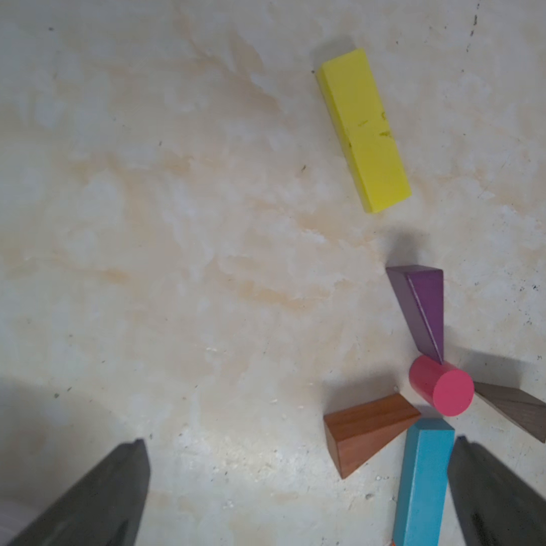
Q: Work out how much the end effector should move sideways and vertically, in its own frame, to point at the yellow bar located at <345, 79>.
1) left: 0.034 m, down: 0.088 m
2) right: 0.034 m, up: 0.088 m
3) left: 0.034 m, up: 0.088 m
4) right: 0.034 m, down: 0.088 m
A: 2
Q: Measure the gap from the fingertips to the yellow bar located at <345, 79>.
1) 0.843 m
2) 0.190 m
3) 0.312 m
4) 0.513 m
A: 2
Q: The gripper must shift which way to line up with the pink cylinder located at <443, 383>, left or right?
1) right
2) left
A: 1
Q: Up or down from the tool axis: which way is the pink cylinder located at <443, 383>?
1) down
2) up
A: 1
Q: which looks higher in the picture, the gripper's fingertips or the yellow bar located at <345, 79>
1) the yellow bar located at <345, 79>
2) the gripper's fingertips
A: 1
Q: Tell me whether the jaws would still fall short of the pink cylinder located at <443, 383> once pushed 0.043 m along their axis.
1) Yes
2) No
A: 1
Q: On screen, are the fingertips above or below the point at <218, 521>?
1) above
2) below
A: 1
